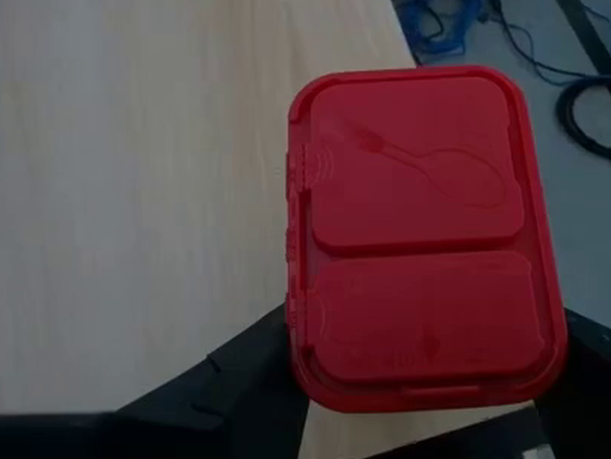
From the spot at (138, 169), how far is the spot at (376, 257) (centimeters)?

14.3

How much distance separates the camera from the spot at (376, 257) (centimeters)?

7.3

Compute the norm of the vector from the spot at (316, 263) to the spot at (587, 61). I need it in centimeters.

151.0

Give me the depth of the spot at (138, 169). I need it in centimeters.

19.3

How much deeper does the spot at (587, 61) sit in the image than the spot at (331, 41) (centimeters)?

105.9

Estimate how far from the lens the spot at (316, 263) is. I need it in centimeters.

7.6

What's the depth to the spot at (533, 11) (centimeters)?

134.2

